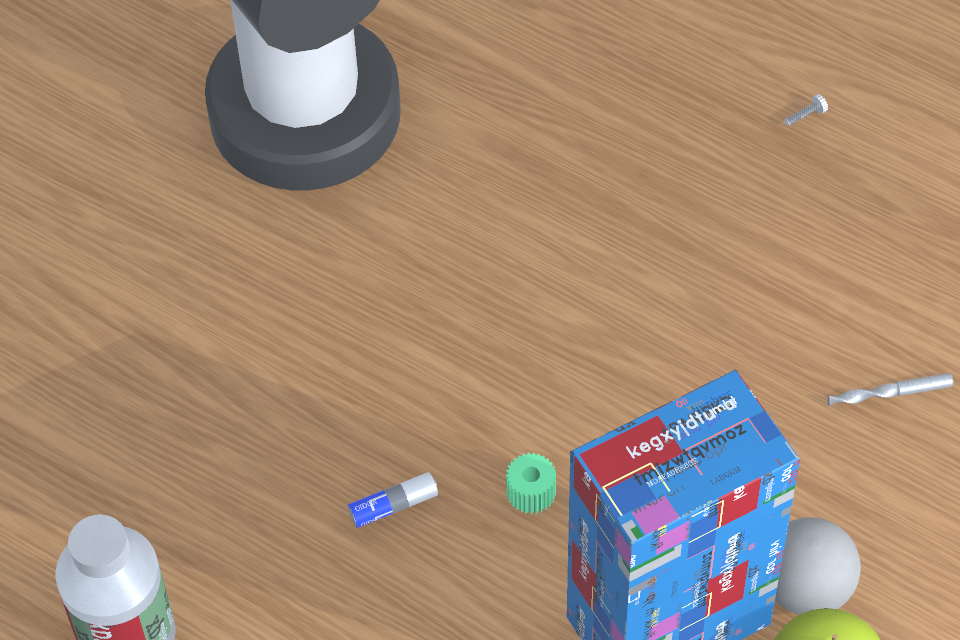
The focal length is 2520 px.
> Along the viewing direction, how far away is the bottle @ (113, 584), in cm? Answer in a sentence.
Relative to the camera, the bottle @ (113, 584) sits at a depth of 130 cm.
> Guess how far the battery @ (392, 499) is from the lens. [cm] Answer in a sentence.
In this image, the depth of the battery @ (392, 499) is roughly 141 cm.
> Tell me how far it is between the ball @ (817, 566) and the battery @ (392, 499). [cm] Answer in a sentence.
The distance from the ball @ (817, 566) to the battery @ (392, 499) is 24 cm.
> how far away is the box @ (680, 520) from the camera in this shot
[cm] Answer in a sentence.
The picture puts the box @ (680, 520) at a depth of 121 cm.
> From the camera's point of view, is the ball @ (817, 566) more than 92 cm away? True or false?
True
